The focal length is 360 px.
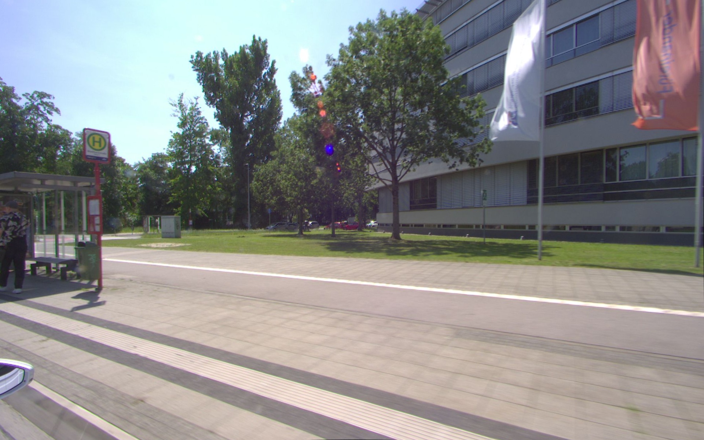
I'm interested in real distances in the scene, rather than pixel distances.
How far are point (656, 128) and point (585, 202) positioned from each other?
39.4 ft

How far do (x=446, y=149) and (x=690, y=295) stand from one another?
566 inches

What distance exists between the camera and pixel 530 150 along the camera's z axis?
21.2 metres

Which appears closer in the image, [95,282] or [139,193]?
[95,282]

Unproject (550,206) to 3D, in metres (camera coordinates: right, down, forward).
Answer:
(11.49, -1.11, 20.94)

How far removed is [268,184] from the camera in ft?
118

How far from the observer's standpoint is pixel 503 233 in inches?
931

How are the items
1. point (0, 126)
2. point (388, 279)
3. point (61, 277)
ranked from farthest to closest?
point (0, 126), point (61, 277), point (388, 279)

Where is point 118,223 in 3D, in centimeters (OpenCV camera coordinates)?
(-3275, -38, 5032)

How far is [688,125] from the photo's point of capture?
27.8ft

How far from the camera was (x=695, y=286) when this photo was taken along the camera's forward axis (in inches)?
251

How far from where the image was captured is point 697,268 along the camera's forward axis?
823 centimetres

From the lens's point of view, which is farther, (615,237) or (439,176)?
(439,176)

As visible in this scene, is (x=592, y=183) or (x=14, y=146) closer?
(x=592, y=183)

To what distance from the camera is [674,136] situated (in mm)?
15827

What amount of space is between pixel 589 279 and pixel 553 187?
15.7m

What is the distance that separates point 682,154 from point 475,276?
1547 centimetres

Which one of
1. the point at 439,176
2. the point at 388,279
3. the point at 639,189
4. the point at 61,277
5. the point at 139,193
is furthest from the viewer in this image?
the point at 139,193

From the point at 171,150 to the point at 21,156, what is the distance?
1800cm

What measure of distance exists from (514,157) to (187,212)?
50.8 m

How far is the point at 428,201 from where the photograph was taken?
30850mm

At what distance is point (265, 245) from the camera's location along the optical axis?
16.9 m

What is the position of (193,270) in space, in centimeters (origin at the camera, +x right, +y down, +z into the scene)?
(-426, 113, 966)
